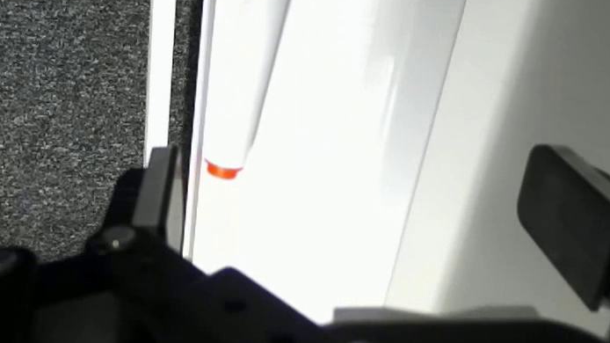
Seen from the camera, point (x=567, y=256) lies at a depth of 15.6 centimetres.
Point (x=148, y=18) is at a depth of 85.0 centimetres.
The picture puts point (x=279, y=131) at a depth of 25.6 centimetres.
